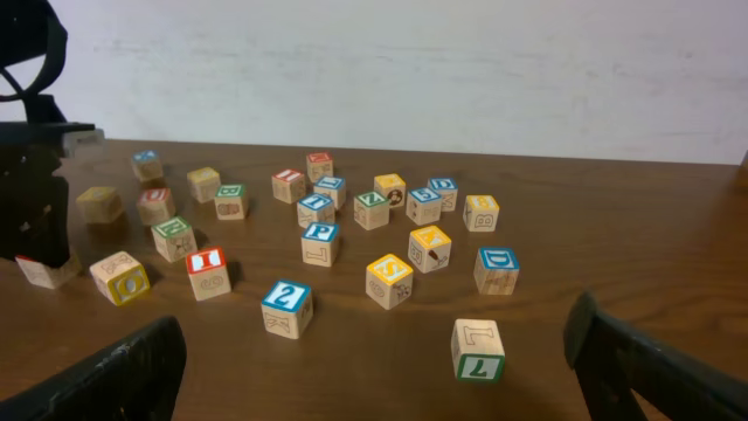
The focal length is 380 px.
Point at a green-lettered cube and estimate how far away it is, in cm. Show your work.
Pixel: (478, 350)
Edge pixels: (478, 319), (478, 380)
Span in pixels = 380 − 319 = 61 px
True span ≈ 4.1 cm
Depth = focal length × true span ÷ span in pixels = 380 × 4.1 ÷ 61 = 25.5 cm
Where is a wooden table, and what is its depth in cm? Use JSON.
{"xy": [607, 211], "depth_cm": 46.0}
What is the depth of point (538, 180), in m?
0.525
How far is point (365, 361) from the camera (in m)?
0.276
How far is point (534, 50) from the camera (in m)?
0.521
